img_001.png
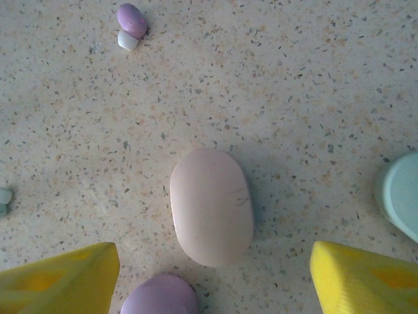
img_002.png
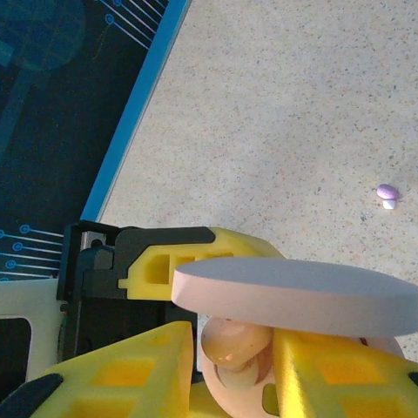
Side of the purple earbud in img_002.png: right.
